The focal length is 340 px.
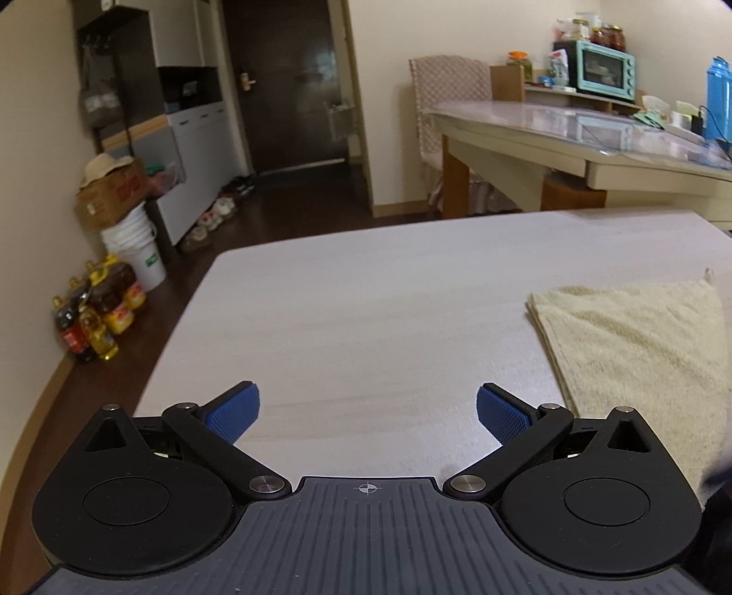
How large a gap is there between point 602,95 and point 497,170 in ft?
4.808

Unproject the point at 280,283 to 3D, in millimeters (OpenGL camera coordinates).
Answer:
(-87, 19, -341)

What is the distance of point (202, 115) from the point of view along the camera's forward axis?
2249 millimetres

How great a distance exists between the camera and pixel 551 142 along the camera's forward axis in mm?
426

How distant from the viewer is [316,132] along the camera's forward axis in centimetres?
306.0

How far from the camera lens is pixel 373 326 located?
272mm

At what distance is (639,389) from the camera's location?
0.177 metres

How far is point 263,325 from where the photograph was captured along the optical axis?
11.32 inches

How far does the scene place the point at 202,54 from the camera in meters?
2.110

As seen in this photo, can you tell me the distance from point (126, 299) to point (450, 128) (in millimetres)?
1630

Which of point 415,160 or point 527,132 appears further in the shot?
point 415,160

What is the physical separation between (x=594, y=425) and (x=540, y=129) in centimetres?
54.0

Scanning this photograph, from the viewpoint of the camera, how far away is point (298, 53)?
2.602m

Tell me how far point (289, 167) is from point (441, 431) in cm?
349.6

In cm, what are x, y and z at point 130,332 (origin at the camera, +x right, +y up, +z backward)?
(-116.9, -15.4, -140.1)

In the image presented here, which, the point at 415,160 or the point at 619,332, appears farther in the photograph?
the point at 415,160

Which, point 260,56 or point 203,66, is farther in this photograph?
point 260,56
